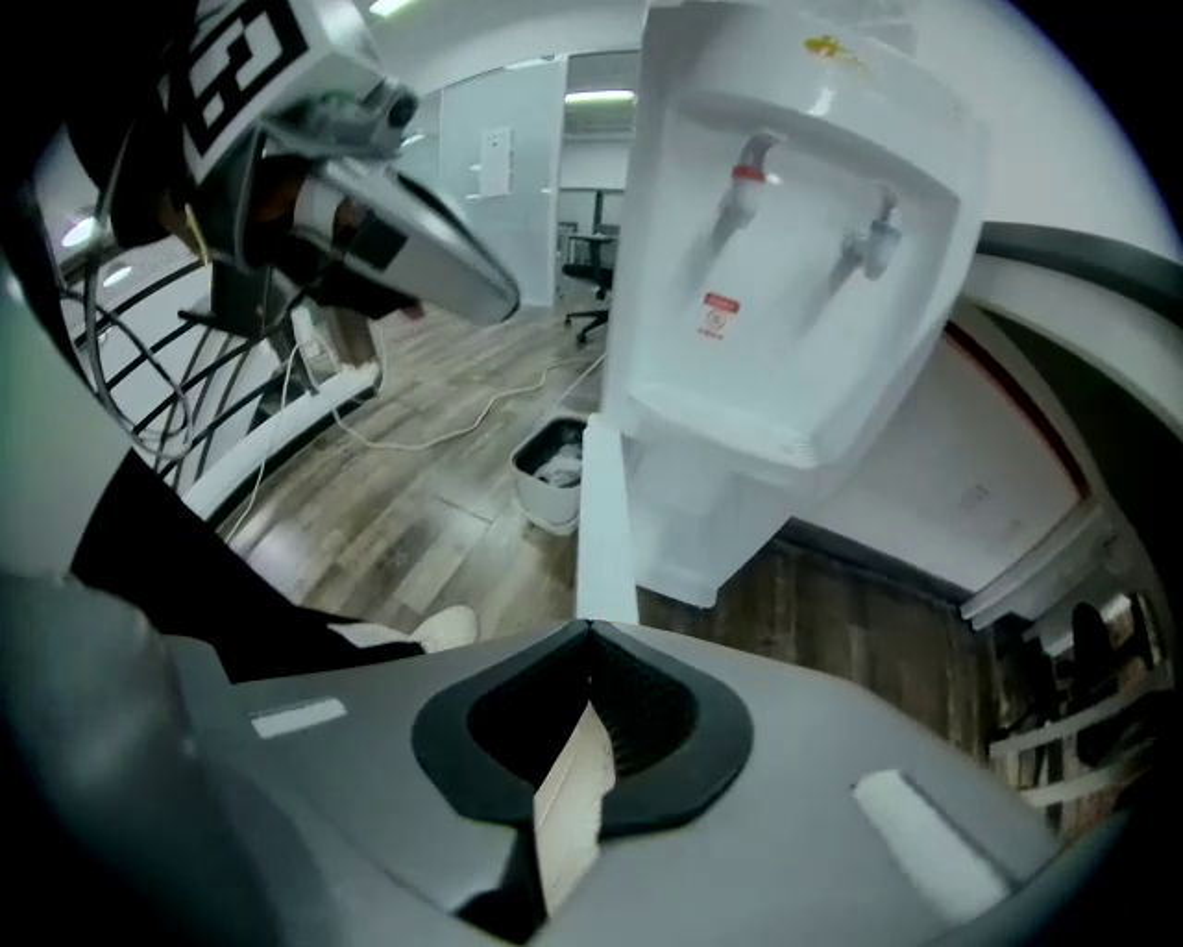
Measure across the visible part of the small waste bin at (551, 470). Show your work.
Physical size ≈ 26.6 cm
Edge pixels: (541, 526), (551, 419)
Apparent size = sqrt((551 - 541)^2 + (526 - 419)^2) = 107 px
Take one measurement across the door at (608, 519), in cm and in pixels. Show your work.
Physical size ≈ 4.3 cm
Edge pixels: (579, 519), (629, 519)
Apparent size = 629 - 579 = 50 px
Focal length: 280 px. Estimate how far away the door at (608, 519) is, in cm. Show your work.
Distance from the camera = focal length * physical size / apparent size = 280 * 4.3 / 50 = 24.1 cm
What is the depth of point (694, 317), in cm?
24.3
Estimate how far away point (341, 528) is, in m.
0.589
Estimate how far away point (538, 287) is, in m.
2.150
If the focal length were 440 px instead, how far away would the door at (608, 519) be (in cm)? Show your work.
Distance from the camera = focal length * physical size / apparent size = 440 * 4.3 / 50 = 37.8 cm
